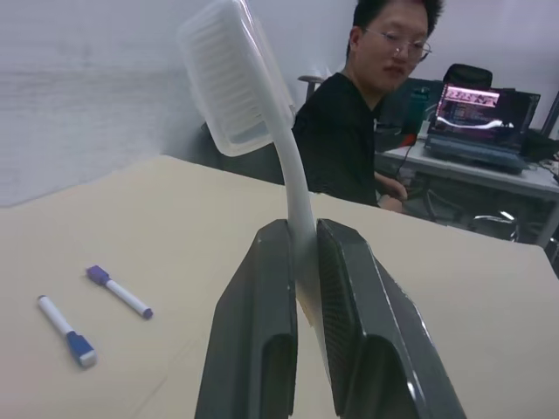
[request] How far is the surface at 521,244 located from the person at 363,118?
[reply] 47.4cm.
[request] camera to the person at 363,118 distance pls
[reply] 91.1cm.
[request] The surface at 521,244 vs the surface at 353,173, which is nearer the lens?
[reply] The surface at 521,244.
